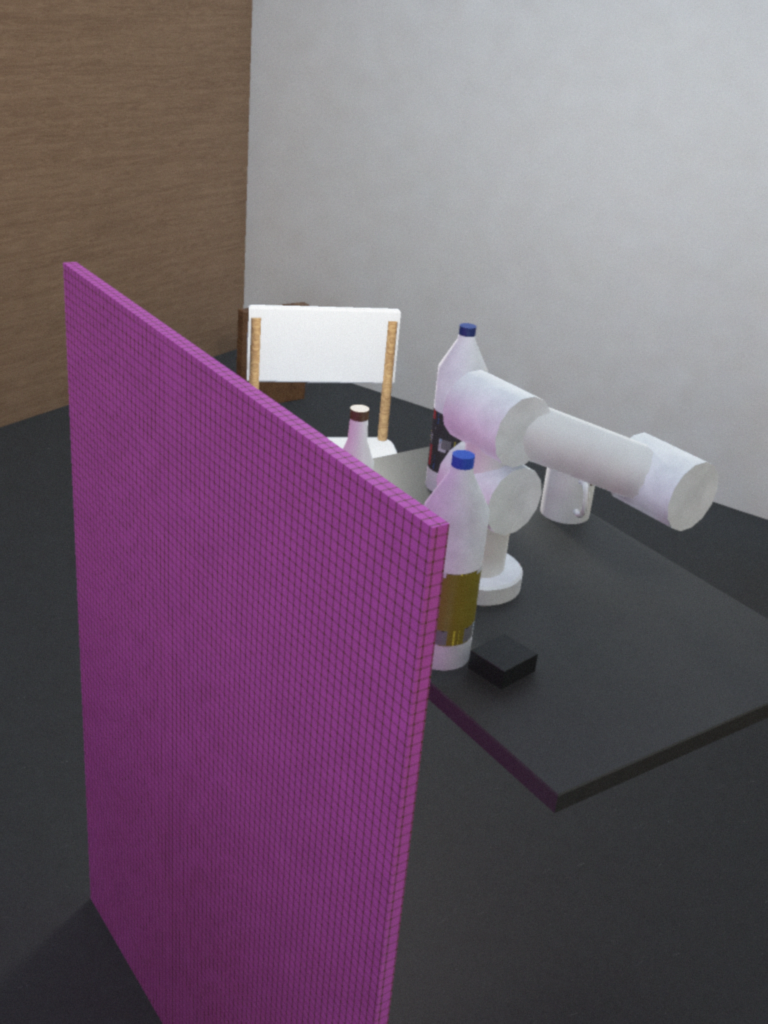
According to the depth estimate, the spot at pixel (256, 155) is 4.95m from the camera.
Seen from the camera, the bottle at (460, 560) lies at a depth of 1.52m.
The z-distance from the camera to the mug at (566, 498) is 2.02m.
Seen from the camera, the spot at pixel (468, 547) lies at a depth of 1.51m.
